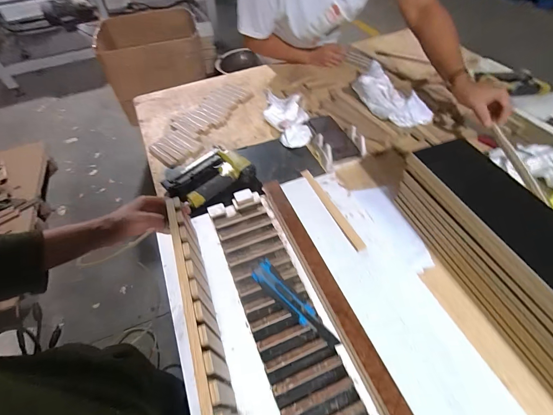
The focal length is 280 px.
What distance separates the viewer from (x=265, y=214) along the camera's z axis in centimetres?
58.7

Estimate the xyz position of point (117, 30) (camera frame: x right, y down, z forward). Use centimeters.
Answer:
(-81.0, -90.2, 142.2)

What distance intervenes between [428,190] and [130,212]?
521mm

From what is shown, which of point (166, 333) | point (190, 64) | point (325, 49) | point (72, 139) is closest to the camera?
point (325, 49)

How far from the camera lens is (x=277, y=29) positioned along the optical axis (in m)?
0.901

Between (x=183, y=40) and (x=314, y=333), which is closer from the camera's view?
(x=314, y=333)

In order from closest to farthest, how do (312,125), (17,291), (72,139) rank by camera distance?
1. (17,291)
2. (312,125)
3. (72,139)

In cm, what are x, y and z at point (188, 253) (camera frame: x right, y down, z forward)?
(-12.8, 6.7, 40.4)

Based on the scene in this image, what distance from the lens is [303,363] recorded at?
417 mm

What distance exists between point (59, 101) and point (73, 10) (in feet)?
2.174

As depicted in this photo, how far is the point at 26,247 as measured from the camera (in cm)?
34.8

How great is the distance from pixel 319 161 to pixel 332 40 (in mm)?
561

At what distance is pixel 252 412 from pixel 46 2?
2.810 m

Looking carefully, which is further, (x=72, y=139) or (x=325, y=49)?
(x=72, y=139)

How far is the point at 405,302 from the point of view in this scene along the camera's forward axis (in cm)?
48.8

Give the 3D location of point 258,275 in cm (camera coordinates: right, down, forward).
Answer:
(-3.2, 12.0, 49.0)

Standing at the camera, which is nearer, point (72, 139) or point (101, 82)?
point (72, 139)

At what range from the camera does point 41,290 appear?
36.2 cm

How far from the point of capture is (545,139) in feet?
2.428

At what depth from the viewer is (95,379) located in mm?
332

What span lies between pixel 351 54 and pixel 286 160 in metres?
0.566

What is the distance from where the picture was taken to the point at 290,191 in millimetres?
617

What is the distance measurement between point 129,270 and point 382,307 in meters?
1.312
